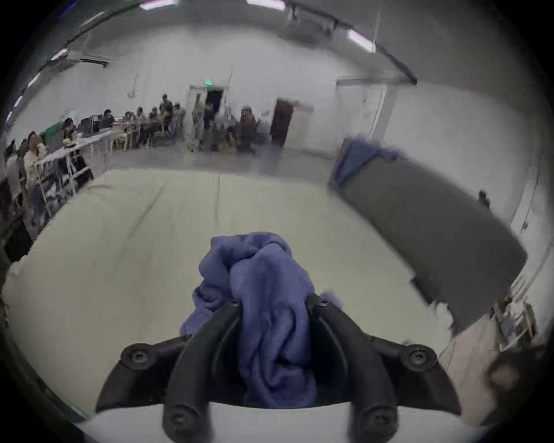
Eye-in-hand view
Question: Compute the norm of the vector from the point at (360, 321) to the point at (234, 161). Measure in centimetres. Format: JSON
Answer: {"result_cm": 356.2}

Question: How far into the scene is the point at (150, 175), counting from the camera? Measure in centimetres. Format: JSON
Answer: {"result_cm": 88.7}

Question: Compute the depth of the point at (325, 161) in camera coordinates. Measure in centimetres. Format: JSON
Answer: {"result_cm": 609.2}

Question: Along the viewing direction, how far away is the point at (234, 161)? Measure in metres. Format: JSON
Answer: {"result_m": 3.337}

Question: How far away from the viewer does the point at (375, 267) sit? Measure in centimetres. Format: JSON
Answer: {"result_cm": 62.5}

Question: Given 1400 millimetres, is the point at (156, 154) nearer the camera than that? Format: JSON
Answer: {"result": false}

